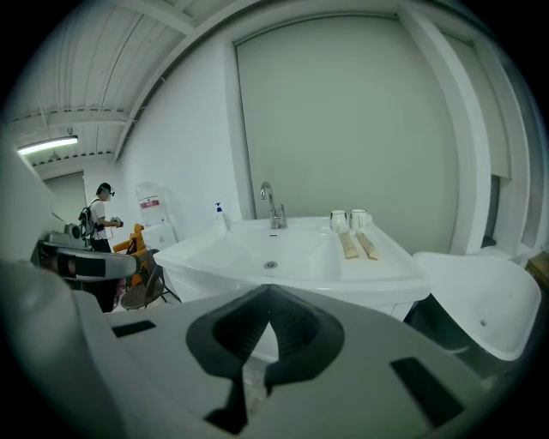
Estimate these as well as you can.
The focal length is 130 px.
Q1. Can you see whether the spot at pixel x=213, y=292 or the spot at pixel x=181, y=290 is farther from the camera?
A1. The spot at pixel x=181, y=290.

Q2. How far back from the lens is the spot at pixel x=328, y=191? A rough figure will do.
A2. 76cm.

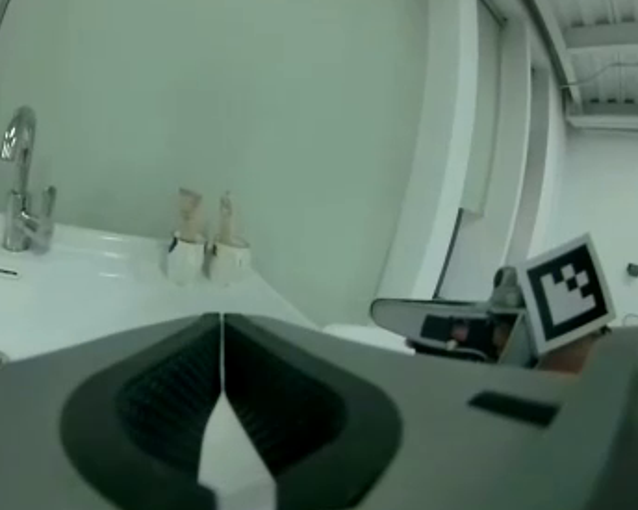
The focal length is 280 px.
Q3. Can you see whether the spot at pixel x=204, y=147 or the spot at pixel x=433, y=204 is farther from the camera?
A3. The spot at pixel x=433, y=204.

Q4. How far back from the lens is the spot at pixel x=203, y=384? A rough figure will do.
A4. 10cm.

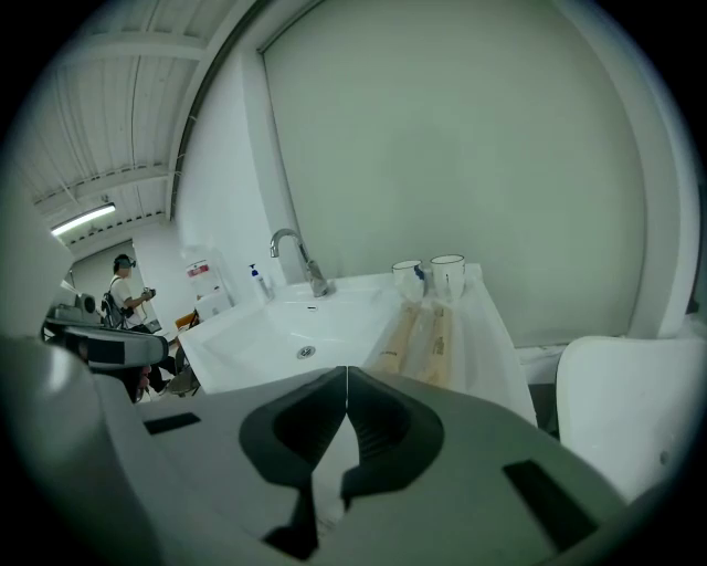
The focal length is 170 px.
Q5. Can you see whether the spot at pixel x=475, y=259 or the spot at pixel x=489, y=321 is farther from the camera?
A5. The spot at pixel x=475, y=259.

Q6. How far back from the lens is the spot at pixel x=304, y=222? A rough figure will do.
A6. 79cm.

